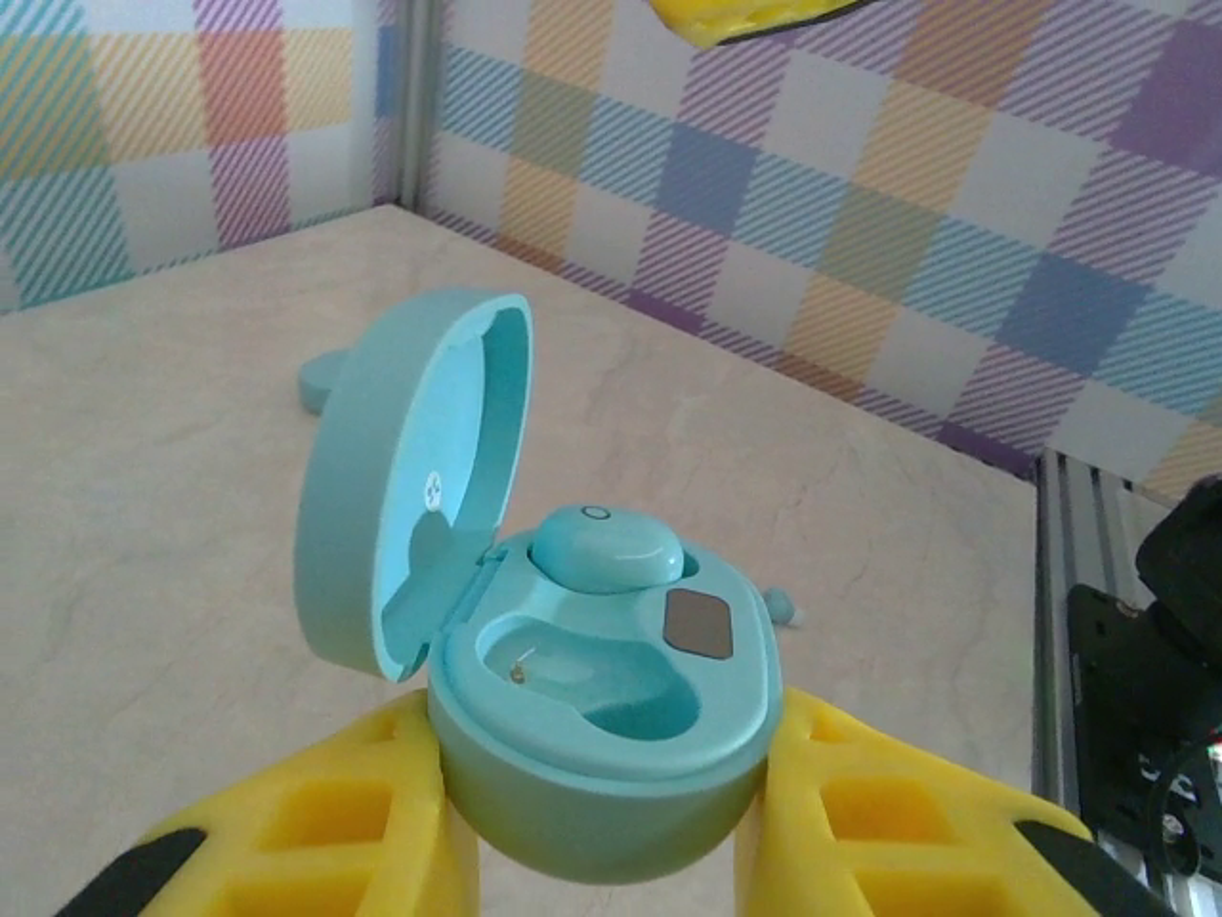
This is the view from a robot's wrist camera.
quick one: does the lid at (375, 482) move right or left to get to the earbud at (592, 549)?
(A) right
(B) left
=> (A) right
Compared with the earbud, is the lid farther from the camera or closer to it?
(A) farther
(B) closer
=> (B) closer
Moving the light-blue charging case at (554, 768) so it sits at the earbud: farther from the camera, or closer to the camera?
(A) closer
(B) farther
=> (B) farther
In the image, going from the light-blue charging case at (554, 768) to the lid, is the direction up or down?
(A) down
(B) up
=> (B) up
in the photo, does the earbud have to go down or up to get to the light-blue charging case at (554, 768)?
(A) down
(B) up
=> (A) down
